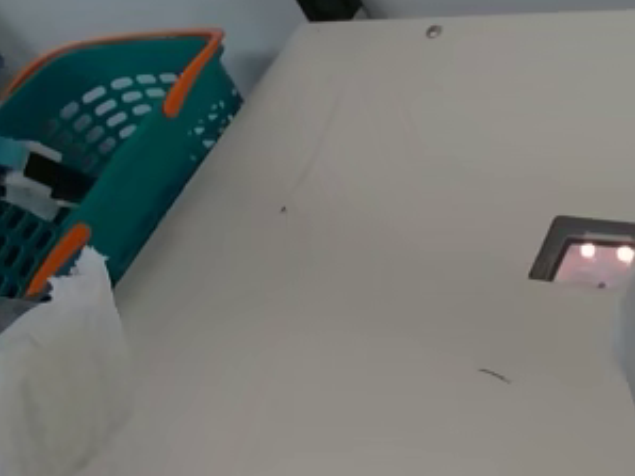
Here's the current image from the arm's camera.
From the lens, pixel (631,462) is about 410 millimeters away.
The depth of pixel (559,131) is 581 millimeters.
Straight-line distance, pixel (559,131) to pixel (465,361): 188 millimeters.
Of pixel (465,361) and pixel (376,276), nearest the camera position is pixel (465,361).
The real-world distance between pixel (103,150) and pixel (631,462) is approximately 727 millimeters.
